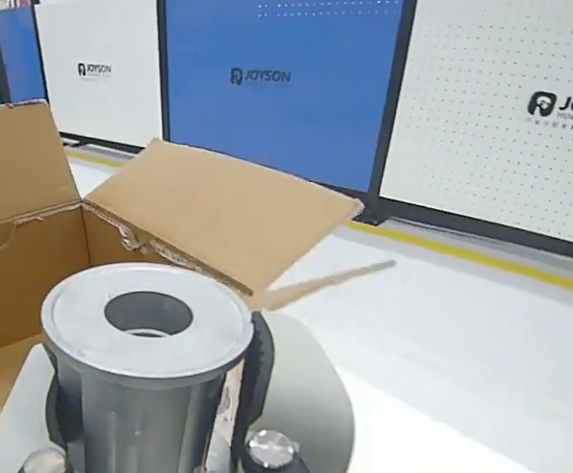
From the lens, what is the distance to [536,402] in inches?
54.74

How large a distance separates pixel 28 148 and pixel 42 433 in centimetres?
49.7

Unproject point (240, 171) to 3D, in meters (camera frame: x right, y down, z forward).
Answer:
(-0.047, -0.062, 0.474)

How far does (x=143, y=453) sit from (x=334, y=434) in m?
0.040

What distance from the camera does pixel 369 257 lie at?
2.139 metres

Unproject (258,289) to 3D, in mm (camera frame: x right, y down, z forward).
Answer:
(-21, 39, 348)

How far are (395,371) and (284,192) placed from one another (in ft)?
3.833

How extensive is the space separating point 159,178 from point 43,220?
0.138m

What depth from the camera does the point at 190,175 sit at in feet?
1.604

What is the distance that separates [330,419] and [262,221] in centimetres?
32.1

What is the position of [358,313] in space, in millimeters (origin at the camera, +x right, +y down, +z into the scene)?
(251, 279, 1737)

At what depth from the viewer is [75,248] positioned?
519mm

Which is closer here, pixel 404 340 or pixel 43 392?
pixel 43 392

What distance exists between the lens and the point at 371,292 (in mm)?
1881

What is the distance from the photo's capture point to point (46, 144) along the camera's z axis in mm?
507

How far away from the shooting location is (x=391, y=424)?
1.443ft

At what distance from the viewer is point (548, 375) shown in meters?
1.506

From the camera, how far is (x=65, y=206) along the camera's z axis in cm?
50.6
